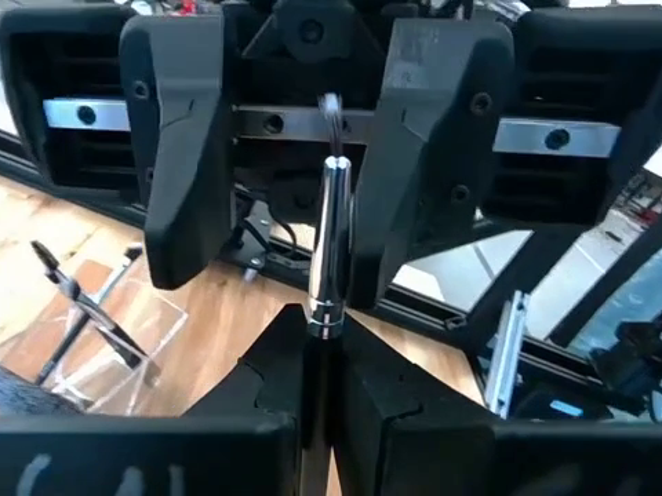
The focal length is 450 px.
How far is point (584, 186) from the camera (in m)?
0.135
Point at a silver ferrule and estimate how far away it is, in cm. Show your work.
Pixel: (327, 274)
Endpoints: (323, 338), (336, 158)
Size in pixels = √((336 - 323)² + (338 - 158)²) = 180 px
Real size ≈ 3.5 cm
Depth = focal length · real size / size in pixels = 450 · 3.5 / 180 = 8.8 cm
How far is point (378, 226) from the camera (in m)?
0.081
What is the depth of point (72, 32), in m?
0.128
